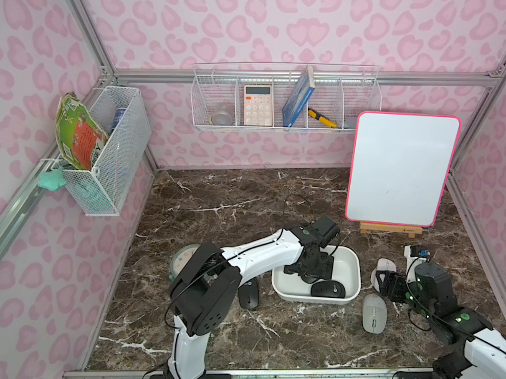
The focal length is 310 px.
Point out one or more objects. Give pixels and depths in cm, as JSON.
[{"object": "clear tape roll", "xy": [219, 118], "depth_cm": 99.2}, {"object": "pink white calculator", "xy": [258, 108], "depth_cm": 96.8}, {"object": "teal clip holder", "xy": [56, 181], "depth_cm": 63.8}, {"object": "green snack bag", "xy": [79, 136], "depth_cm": 75.7}, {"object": "yellow utility knife", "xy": [313, 113], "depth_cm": 100.2}, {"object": "white board pink frame", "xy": [399, 167], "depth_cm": 92.4}]
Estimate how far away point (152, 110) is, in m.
1.081
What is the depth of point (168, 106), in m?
1.071
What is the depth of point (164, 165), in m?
1.269
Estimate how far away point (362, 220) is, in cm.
101.2
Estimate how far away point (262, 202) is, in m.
1.130
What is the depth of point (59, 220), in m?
0.785
